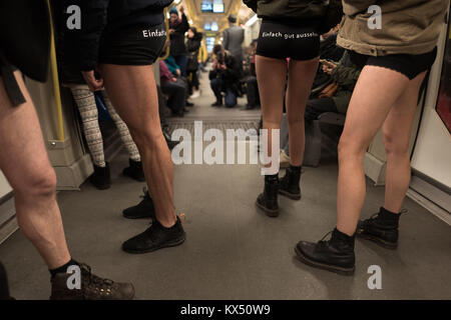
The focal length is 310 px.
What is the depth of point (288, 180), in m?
2.113
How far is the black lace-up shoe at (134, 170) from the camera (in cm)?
242.3
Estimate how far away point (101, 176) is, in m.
2.285
